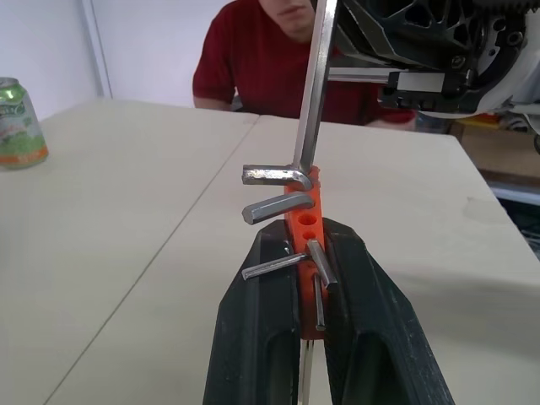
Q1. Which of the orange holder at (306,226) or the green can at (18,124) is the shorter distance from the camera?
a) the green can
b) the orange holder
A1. b

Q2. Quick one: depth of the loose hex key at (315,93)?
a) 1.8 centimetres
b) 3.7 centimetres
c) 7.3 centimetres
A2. c

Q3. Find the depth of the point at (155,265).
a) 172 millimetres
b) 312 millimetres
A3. b

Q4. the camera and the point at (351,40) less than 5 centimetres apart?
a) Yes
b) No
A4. b

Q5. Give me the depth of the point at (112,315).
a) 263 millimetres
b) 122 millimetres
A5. a

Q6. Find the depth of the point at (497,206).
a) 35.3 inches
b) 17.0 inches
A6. b

